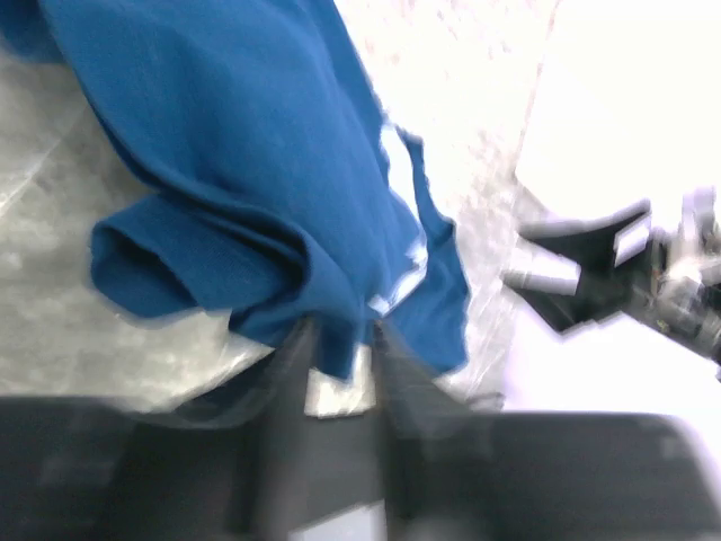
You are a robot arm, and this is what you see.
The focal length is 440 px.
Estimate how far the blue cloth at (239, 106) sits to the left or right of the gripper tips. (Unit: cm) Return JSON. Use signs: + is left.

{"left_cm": 4.4}

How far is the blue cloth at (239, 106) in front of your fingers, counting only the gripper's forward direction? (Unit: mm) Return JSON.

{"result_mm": 84}

